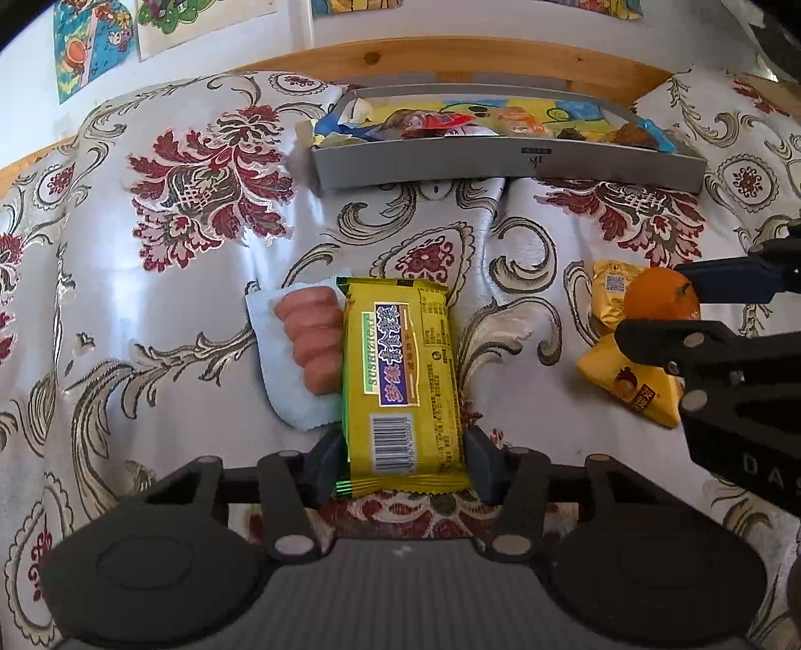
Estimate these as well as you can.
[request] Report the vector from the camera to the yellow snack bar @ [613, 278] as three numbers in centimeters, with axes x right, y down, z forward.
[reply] (13.3, -4.3, 20.6)
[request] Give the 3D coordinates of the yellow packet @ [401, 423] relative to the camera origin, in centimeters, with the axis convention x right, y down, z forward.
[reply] (-0.1, 3.2, 15.3)
